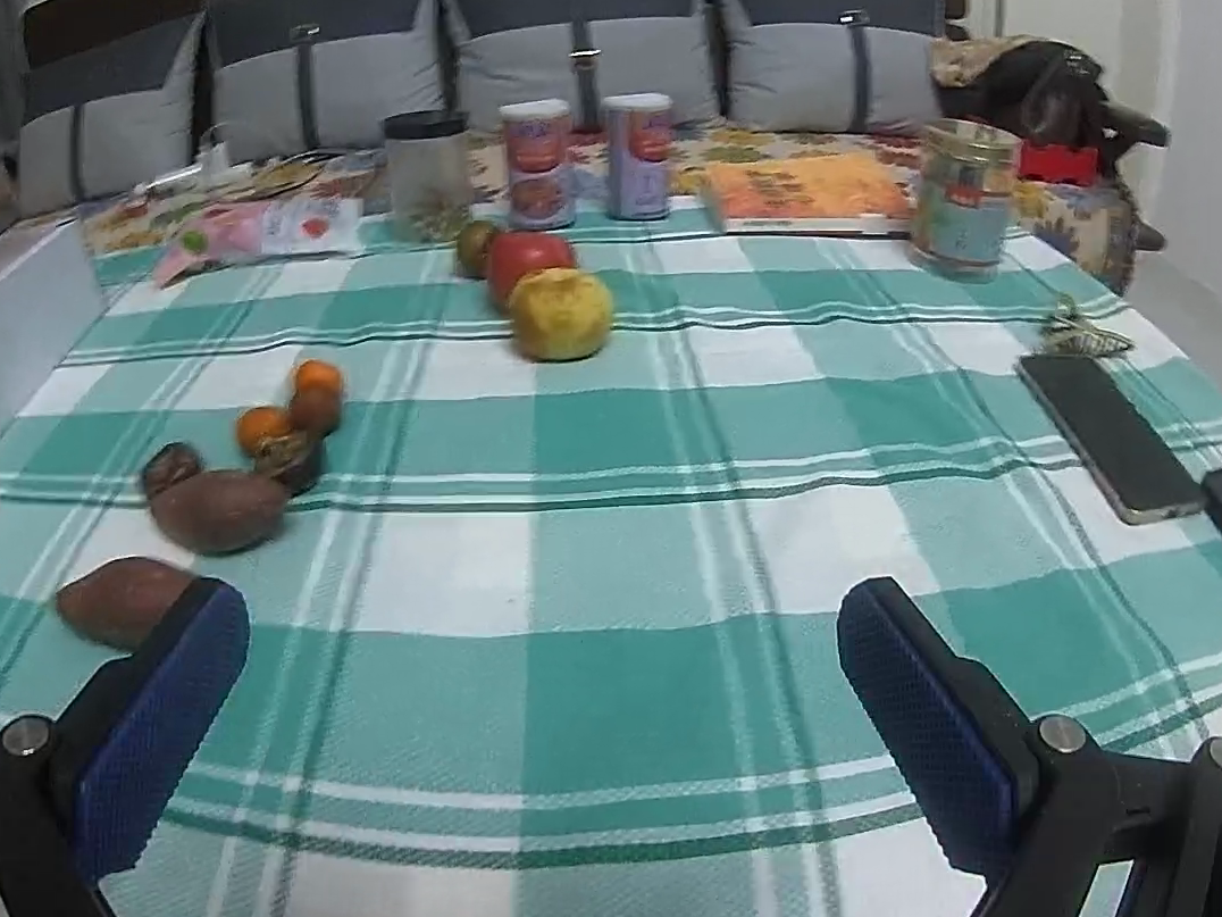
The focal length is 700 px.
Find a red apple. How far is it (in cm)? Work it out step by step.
Location: (518, 253)
Edge pixels: (488, 280), (559, 237)
Span in the image = √((559 - 488)² + (280 - 237)²) = 83 px
Actual span ≈ 5.8 cm
Distance = focal length · actual span / span in the image = 700 · 5.8 / 83 = 48.9 cm
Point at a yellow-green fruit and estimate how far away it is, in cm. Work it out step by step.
Location: (562, 310)
Edge pixels: (510, 314), (612, 314)
Span in the image = 612 - 510 = 102 px
Actual span ≈ 6.4 cm
Distance = focal length · actual span / span in the image = 700 · 6.4 / 102 = 43.9 cm
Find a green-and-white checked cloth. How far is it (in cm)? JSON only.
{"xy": [543, 782], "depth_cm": 20.8}
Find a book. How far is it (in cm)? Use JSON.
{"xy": [814, 192], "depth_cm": 64.0}
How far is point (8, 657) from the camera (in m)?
0.245
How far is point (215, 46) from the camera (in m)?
1.362
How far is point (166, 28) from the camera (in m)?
1.359
